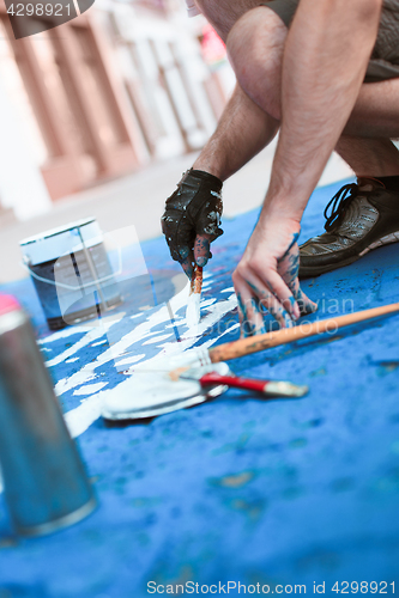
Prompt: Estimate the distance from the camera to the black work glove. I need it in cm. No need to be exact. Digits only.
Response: 128

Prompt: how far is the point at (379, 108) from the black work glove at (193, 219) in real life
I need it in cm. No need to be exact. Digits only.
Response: 31

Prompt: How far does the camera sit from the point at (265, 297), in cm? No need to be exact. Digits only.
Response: 108

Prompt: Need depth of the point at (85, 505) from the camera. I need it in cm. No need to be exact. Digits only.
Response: 87

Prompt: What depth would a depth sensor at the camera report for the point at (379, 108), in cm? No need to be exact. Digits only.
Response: 120

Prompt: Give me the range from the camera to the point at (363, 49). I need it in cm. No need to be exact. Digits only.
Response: 109

